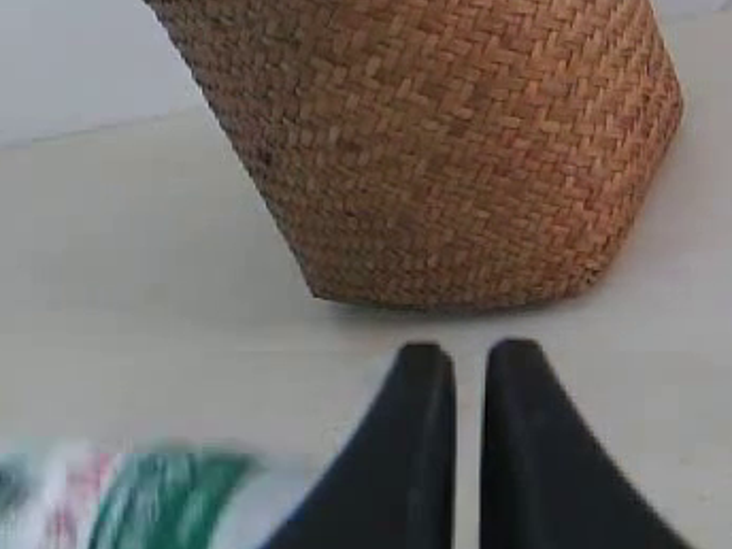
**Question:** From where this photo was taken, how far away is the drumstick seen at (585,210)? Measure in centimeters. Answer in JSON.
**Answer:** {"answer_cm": null}

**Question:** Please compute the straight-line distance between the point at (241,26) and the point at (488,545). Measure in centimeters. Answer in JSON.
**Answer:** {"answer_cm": 33.1}

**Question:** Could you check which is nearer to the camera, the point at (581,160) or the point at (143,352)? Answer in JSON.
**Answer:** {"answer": "point at (581,160)"}

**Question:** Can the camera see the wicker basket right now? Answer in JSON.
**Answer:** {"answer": true}

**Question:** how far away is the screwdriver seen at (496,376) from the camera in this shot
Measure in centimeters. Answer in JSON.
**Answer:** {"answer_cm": null}

